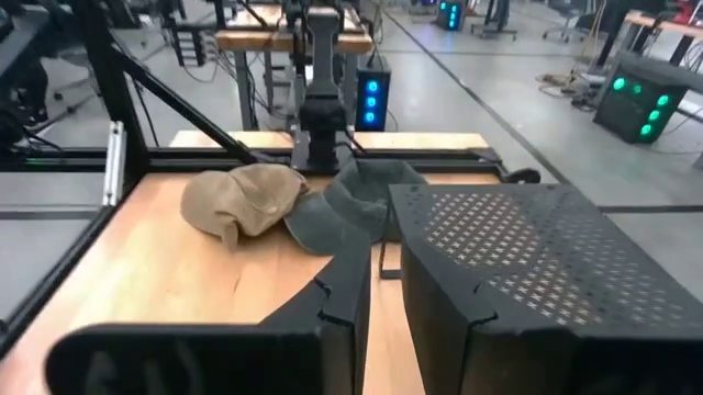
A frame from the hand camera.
Input: Pushing the tan hat from its left side in the image, would it travel toward the edge or the middle of the photo?
Output: The middle
Input: From the camera's view, if a tape measure were pulled out from the gripper to reach the tan hat, which way would it extend, left or right?
Output: Left
